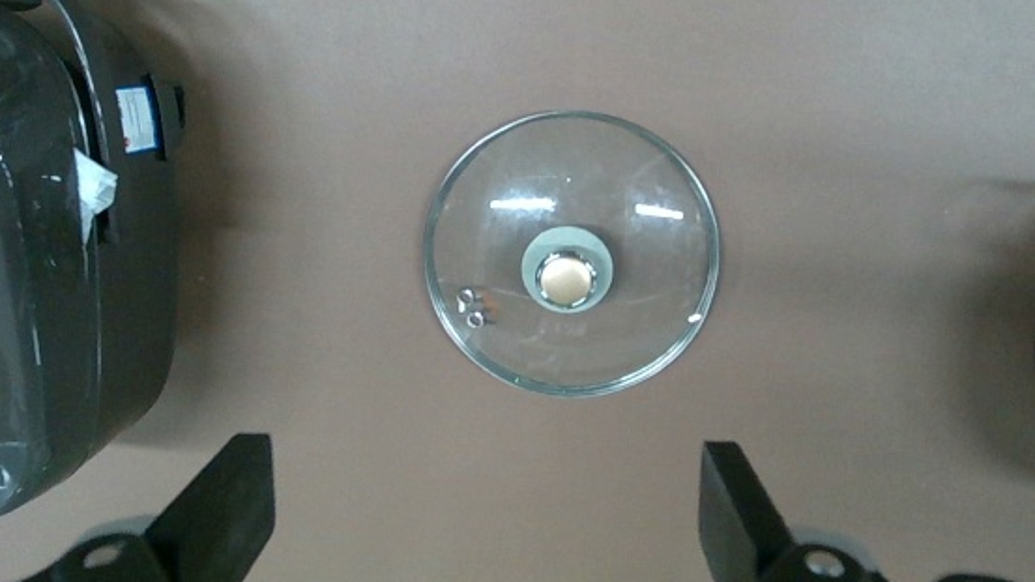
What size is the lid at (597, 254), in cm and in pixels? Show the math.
Actual size ≈ 24.2 cm
Endpoints: (425, 254), (719, 254)
Size in pixels = 719 - 425 = 294 px
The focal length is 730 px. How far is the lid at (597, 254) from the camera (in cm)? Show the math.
Distance from the camera = focal length × actual size / size in pixels = 730 × 24.2 / 294 = 60.1 cm
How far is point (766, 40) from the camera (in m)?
0.555
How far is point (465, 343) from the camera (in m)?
0.619
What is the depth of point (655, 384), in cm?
61.5
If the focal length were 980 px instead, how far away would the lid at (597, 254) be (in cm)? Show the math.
Distance from the camera = focal length × actual size / size in pixels = 980 × 24.2 / 294 = 80.7 cm
